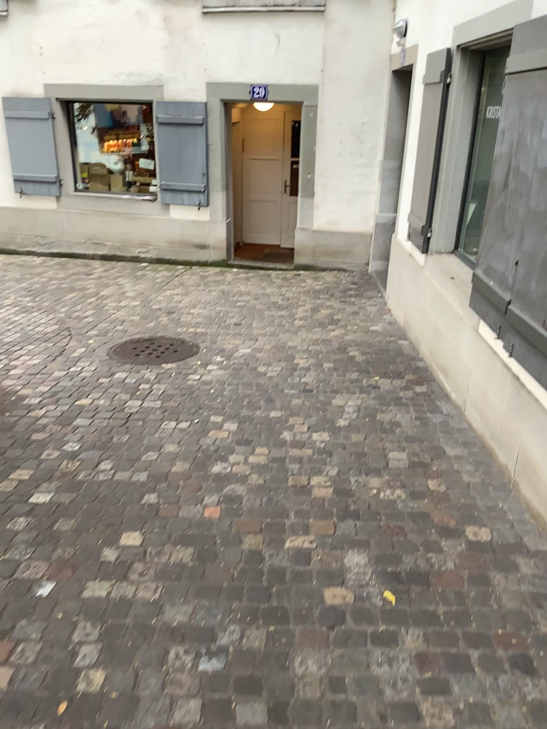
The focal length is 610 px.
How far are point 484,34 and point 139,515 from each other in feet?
10.6

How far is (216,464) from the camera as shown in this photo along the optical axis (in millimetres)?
3100

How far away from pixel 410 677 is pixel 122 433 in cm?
214

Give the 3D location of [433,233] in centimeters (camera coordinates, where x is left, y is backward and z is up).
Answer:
(-125, -473, 96)

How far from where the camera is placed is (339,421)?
3.56 metres

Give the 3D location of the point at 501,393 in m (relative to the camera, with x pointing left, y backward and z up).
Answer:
(-1.15, -3.05, -0.18)

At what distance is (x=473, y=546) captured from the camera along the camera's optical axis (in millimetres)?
2410

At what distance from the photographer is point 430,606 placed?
2092 millimetres

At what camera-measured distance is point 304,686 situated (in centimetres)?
179

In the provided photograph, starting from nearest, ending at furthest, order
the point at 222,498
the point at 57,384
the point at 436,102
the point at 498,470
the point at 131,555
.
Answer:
the point at 131,555, the point at 222,498, the point at 498,470, the point at 57,384, the point at 436,102

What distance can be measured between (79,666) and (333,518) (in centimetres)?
117

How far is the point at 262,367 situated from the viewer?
4.42 meters

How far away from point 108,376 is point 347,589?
265 centimetres

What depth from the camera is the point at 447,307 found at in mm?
4012

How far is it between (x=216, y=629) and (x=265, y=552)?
1.45ft

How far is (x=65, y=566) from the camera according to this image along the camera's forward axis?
2334 mm

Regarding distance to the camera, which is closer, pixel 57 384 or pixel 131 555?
pixel 131 555

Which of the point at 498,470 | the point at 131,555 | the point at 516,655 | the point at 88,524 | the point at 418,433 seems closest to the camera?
the point at 516,655

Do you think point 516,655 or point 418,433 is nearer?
point 516,655

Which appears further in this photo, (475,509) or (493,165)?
(493,165)

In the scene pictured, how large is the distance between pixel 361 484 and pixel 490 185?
1.64m

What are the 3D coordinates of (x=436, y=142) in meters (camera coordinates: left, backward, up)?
(-1.27, -4.70, 1.66)

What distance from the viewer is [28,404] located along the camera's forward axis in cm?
387
